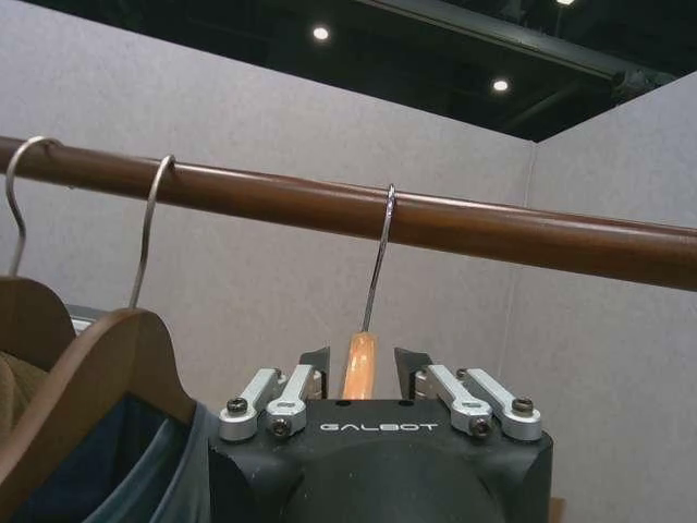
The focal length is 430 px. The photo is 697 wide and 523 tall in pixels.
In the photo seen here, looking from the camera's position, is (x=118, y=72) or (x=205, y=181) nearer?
(x=205, y=181)

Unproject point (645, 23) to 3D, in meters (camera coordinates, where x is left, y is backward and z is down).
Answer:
(-2.615, -3.652, -2.078)

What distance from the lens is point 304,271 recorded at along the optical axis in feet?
6.082

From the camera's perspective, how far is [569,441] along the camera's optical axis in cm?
136.0

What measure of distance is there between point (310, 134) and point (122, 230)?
2.902ft

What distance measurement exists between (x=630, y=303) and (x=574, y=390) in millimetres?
369

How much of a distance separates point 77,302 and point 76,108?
0.787 meters

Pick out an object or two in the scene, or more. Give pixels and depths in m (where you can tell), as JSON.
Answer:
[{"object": "rail", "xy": [490, 223], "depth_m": 0.169}, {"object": "light hanger", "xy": [359, 365]}]

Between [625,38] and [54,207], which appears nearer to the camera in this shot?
[54,207]

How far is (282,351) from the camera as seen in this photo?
6.048ft

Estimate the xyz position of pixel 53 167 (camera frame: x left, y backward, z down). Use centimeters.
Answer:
(15.7, -23.0, -5.3)

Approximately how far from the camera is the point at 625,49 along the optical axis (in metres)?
3.994

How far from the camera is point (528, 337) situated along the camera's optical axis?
1.779 m

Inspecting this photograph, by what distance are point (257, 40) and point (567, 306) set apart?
16.401 ft

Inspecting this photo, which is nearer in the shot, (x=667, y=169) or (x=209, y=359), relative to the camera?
(x=667, y=169)

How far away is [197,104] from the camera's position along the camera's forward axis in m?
1.788

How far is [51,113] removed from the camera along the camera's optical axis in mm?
1701

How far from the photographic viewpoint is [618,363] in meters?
1.229
